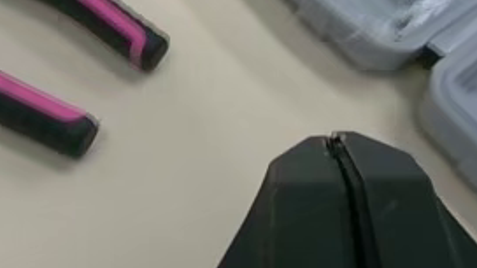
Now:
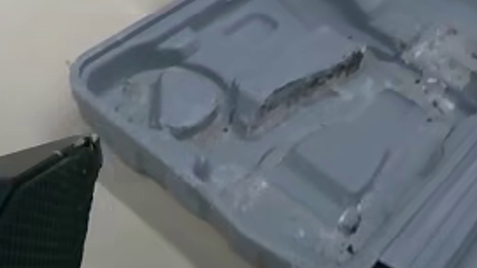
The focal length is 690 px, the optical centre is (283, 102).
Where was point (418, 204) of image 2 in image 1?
[463, 10]
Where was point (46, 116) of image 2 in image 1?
out of view
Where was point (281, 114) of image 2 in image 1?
out of view
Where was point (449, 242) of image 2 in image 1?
out of view
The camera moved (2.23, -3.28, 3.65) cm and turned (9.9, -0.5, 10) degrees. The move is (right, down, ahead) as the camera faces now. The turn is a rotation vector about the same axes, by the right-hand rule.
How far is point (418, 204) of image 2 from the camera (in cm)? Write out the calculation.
In image 1: (463, 10)
Lens distortion: small
Without the rotation = (463, 10) rotated by (-9.9, 0.5, -10) degrees = (459, 99)
Shift in y = 99 - 204 = -105 px
Pixels from centre = 99 - 102 = -3 px
Depth = (focal length * move down - pixels from centre * move ahead) / shift = (690 * (-3.28) - (-3) * 3.65) / (-105) = (-2263.2 - (-10.95)) / (-105) = -2252.25 / (-105) = 21.4 cm
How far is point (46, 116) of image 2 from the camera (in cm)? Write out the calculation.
In image 1: out of view, so can't triangulate
Estimated depth ~ 24.1 cm
